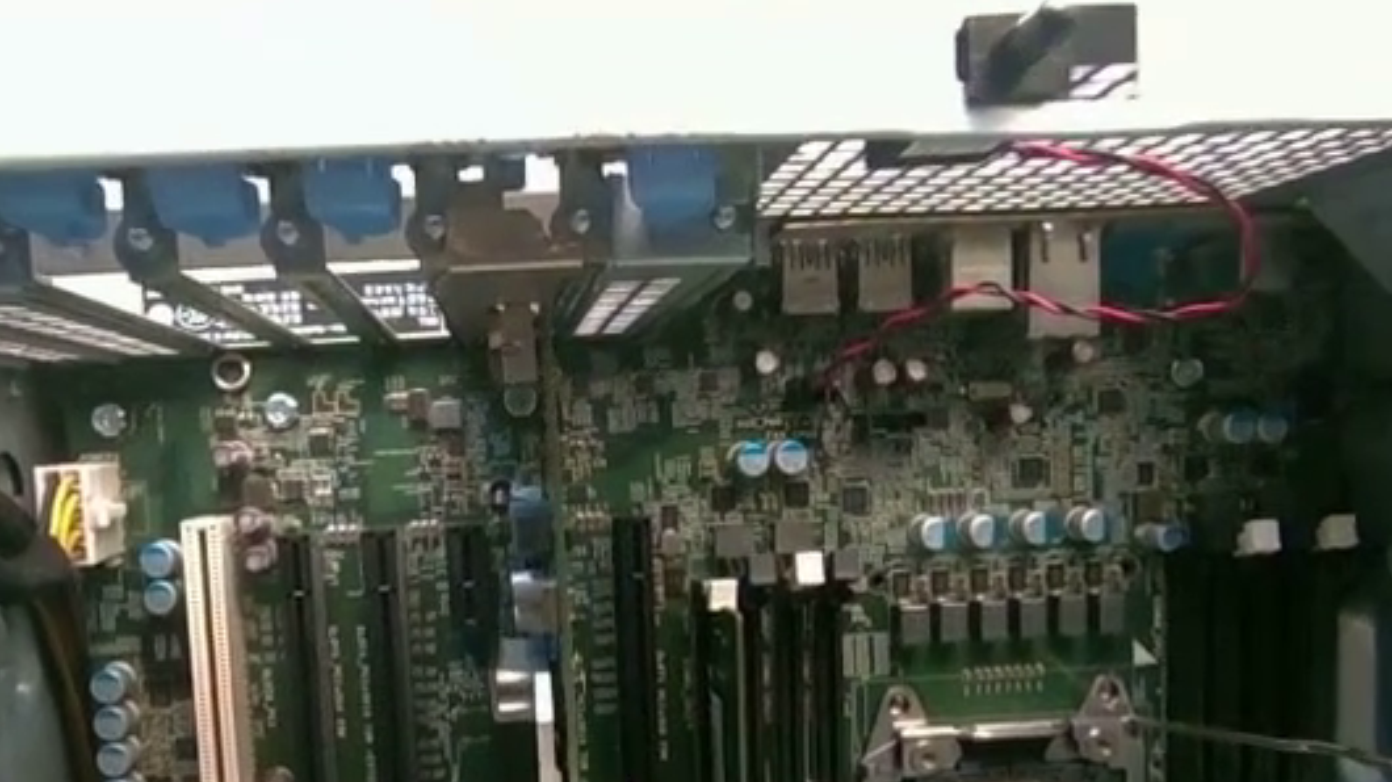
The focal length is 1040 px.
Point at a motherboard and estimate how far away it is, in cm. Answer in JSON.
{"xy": [781, 589], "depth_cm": 25.3}
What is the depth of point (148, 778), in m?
0.256
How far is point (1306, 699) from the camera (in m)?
0.270
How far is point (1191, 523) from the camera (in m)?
0.265
